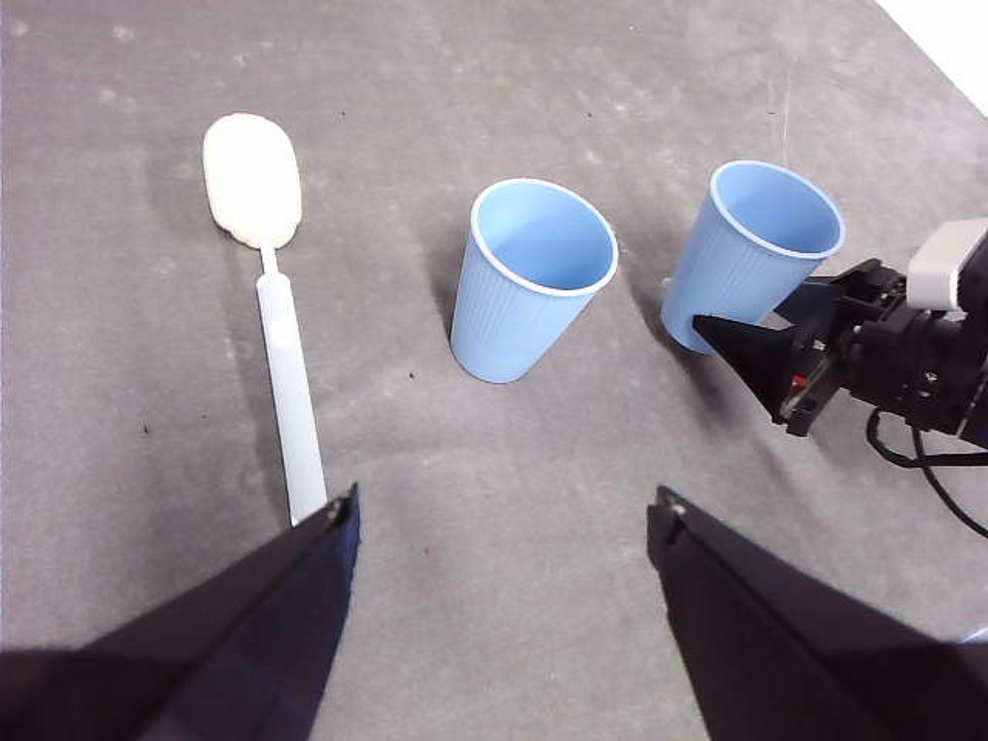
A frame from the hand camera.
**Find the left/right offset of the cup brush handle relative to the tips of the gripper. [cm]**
Left 12.2 cm.

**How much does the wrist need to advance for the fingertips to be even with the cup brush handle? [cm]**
26.0 cm.

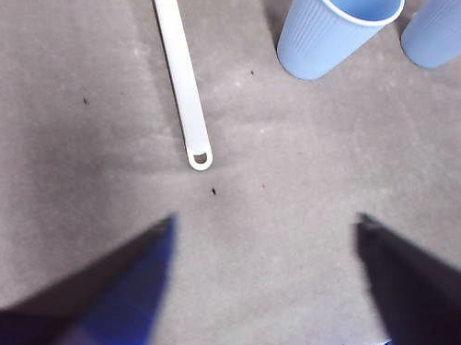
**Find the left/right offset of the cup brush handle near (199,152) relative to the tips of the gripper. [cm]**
Left 5.5 cm.

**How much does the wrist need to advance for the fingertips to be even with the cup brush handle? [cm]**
20.6 cm.

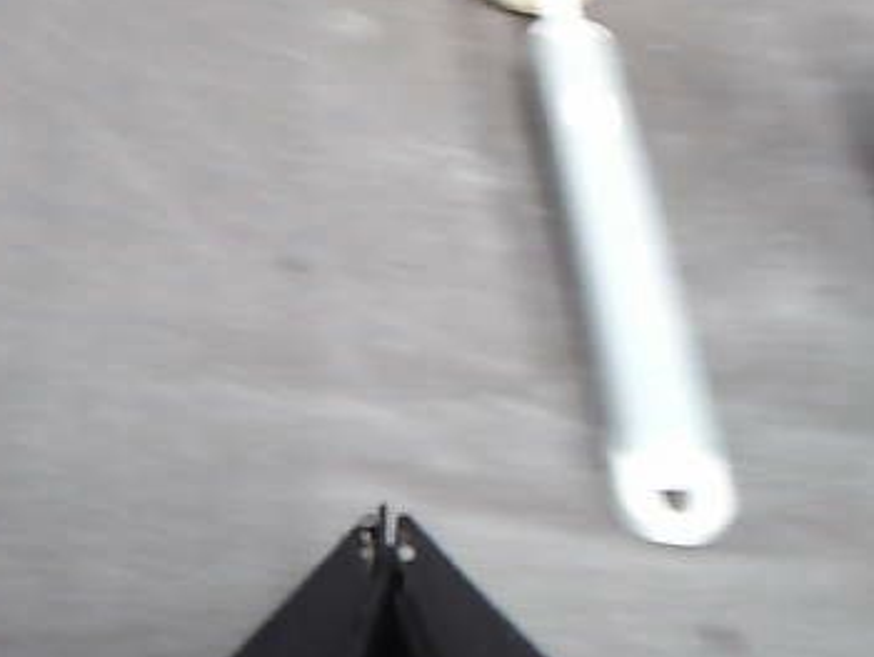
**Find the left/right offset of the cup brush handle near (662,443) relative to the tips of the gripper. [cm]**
Right 5.5 cm.

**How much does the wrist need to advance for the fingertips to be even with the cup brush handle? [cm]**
10.2 cm.

